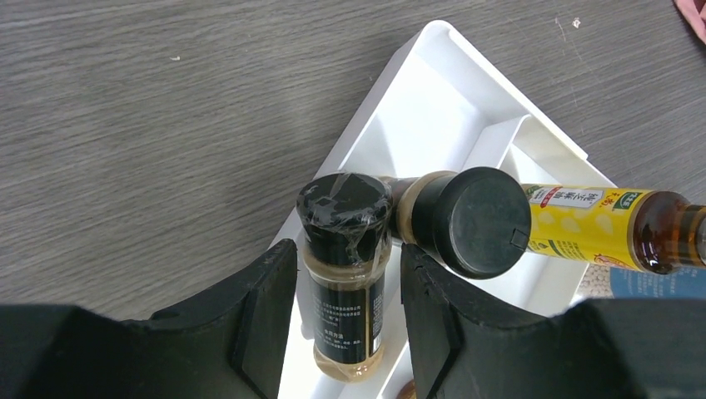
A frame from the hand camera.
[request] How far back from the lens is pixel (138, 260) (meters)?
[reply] 0.186 m
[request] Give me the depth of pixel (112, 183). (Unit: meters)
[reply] 0.181 m
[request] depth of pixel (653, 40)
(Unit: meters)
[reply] 0.300 m
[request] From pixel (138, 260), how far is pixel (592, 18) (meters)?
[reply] 0.357 m
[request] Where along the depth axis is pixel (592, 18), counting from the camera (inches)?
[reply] 10.9 in
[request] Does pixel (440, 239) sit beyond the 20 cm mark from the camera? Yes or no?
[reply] no
